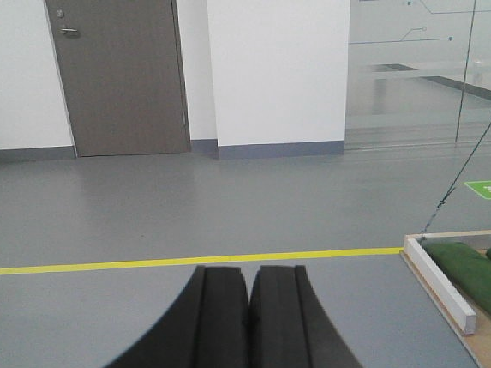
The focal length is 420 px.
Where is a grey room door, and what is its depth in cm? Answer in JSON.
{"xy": [121, 77], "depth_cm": 317.6}
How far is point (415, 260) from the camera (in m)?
1.714
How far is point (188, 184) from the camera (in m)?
2.751
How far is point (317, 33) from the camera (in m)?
2.879
